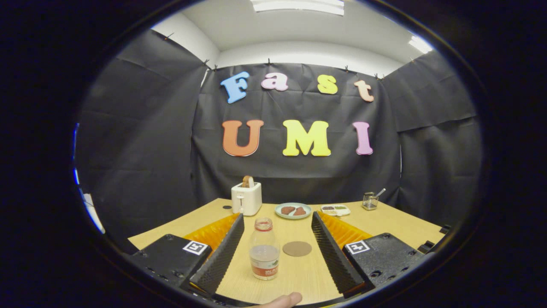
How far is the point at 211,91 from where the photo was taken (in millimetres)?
1013

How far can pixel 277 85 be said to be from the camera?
1.020 metres

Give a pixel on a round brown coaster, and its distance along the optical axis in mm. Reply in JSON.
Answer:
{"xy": [297, 248], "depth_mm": 362}

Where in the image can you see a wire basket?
[370,201]

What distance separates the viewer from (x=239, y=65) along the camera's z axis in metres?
1.056

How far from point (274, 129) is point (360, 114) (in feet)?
2.449

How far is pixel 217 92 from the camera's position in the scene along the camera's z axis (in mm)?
1035

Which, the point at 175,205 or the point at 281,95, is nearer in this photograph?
the point at 175,205

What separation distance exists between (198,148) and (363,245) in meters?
1.115

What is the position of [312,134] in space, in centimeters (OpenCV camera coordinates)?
(24.9, -20.0, 96.9)

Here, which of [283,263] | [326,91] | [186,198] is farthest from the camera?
[326,91]

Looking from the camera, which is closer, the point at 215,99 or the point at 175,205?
the point at 175,205

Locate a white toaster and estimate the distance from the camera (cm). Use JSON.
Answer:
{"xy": [246, 198], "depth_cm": 63.4}

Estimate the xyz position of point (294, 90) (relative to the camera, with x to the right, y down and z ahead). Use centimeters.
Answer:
(13.7, -65.1, 101.2)

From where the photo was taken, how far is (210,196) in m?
0.950

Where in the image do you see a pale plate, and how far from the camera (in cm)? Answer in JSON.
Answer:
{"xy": [293, 210], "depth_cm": 67.3}

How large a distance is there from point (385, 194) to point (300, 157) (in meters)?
0.837

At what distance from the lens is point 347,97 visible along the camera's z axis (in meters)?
0.983

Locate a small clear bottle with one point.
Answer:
(264, 249)

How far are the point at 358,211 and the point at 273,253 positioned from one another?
63.3 centimetres

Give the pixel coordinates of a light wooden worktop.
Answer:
[295, 273]

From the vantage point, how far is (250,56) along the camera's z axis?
1.082m

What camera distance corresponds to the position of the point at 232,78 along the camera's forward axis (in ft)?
3.420
